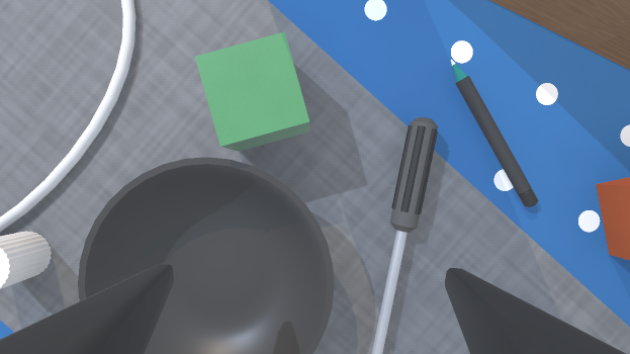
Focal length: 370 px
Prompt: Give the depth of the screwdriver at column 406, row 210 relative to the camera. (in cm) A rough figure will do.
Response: 18 cm

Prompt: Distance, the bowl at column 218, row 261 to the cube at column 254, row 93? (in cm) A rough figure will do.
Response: 9 cm

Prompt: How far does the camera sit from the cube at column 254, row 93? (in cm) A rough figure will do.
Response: 15 cm

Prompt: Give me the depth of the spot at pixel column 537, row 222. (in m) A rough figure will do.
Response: 0.19 m

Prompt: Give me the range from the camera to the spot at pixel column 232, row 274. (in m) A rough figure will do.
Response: 0.19 m

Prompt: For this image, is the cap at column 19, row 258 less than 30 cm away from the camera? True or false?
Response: True

